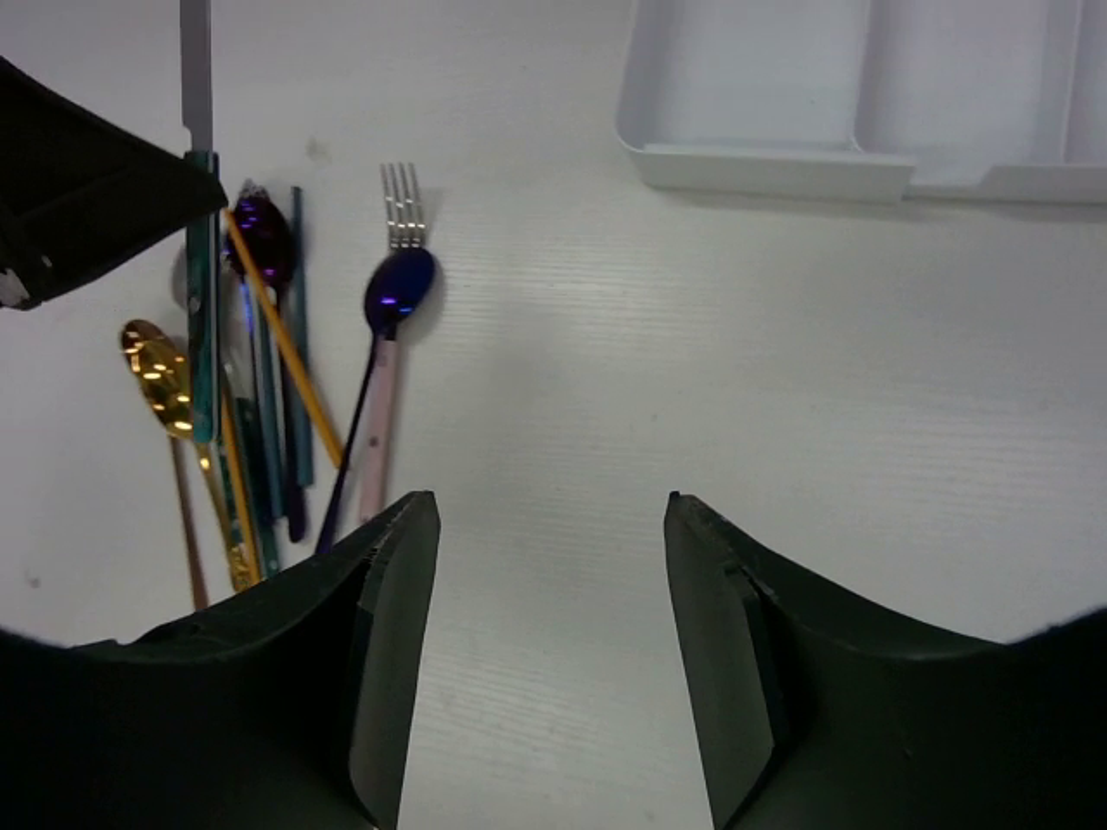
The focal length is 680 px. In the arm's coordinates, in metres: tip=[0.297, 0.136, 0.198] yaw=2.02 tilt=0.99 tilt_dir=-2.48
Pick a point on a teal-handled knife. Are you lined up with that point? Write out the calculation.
Teal-handled knife: pixel (201, 234)
Going straight down, the gripper lands at: (674, 492)
Offset right in the image ~ -0.156 m
Offset up in the image ~ 0.100 m
Image right, in the arm's axes = (cos(yaw), sin(yaw)) = (cos(2.02), sin(2.02)) = (-0.434, 0.901)
Image up, in the arm's axes = (-sin(yaw), cos(yaw)) = (-0.901, -0.434)
Move = offset right * image right + offset up * image up = -0.156 * (-0.434, 0.901) + 0.100 * (-0.901, -0.434) = (-0.022, -0.184) m
Goal = tip + move = (0.297, 0.136) + (-0.022, -0.184) = (0.275, -0.048) m
Distance to move = sqrt((-0.022)**2 + (-0.184)**2) = 0.185 m
Lined up (within 0.02 m)? 0.185 >= 0.02, so no
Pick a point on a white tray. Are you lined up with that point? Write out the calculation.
White tray: pixel (836, 99)
Going straight down, the gripper lands at: (674, 492)
Offset right in the image ~ 0.082 m
Offset up in the image ~ 0.188 m
Image right, in the arm's axes = (cos(yaw), sin(yaw)) = (cos(2.02), sin(2.02)) = (-0.434, 0.901)
Image up, in the arm's axes = (-sin(yaw), cos(yaw)) = (-0.901, -0.434)
Move = offset right * image right + offset up * image up = 0.082 * (-0.434, 0.901) + 0.188 * (-0.901, -0.434) = (-0.205, -0.008) m
Goal = tip + move = (0.297, 0.136) + (-0.205, -0.008) = (0.092, 0.128) m
Distance to move = sqrt((-0.205)**2 + (-0.008)**2) = 0.205 m
Lined up (within 0.02 m)? 0.205 >= 0.02, so no
